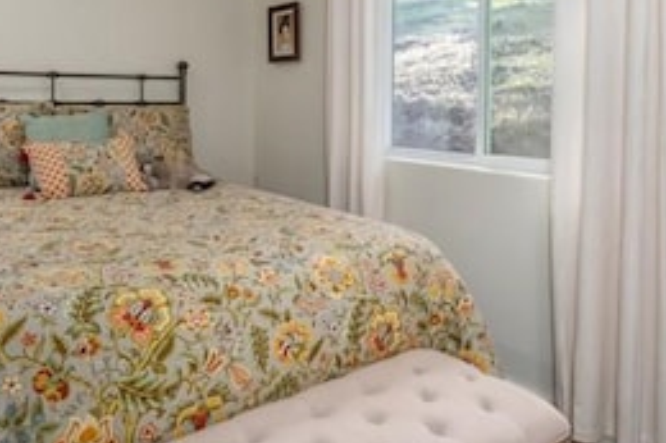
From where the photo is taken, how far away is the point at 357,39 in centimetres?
310

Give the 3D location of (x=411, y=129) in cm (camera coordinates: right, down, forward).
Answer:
(40, -51, 320)

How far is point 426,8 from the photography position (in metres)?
3.00

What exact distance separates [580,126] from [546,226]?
452 mm

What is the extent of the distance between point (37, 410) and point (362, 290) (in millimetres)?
897

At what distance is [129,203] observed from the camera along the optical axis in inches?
99.5

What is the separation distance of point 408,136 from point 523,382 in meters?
1.25

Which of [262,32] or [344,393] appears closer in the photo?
[344,393]

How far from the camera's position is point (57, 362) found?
1343 millimetres

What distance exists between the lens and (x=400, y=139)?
3254mm

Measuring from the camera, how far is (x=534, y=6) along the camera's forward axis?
2.54 m

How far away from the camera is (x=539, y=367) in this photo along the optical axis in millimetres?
2715

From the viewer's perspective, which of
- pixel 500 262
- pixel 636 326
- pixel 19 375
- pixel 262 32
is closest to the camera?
pixel 19 375

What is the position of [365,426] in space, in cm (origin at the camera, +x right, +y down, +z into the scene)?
(6, 44, 152)

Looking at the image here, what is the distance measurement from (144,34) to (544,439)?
9.99 ft

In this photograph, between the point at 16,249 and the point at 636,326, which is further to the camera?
the point at 636,326

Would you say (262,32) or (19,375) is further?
(262,32)

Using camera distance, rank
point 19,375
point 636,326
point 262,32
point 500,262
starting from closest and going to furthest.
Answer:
point 19,375 → point 636,326 → point 500,262 → point 262,32

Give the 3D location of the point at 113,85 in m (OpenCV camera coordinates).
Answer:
(-1.33, -0.84, 3.50)

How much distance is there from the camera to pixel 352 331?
5.95 ft

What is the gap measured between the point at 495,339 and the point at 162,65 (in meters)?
2.45

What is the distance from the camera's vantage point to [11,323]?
1311 millimetres

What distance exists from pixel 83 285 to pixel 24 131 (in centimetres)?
183
